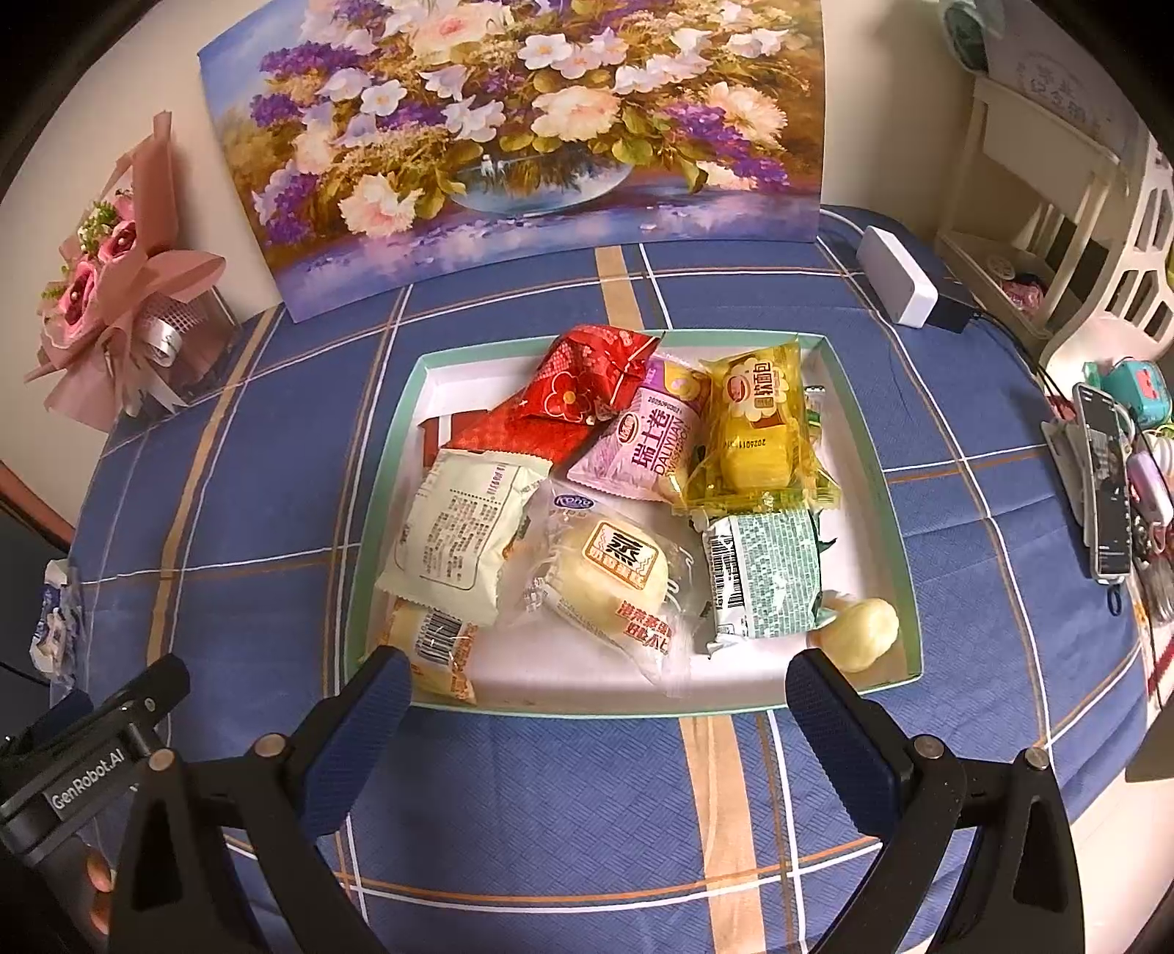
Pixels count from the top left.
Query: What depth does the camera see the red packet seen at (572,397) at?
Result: It's about 10 inches away.
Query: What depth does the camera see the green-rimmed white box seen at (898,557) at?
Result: It's about 8 inches away.
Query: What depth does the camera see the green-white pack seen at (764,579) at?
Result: It's about 7 inches away.
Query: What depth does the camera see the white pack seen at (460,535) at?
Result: It's about 8 inches away.
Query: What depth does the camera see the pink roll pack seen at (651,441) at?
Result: It's about 9 inches away.
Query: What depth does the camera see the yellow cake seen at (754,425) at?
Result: It's about 8 inches away.
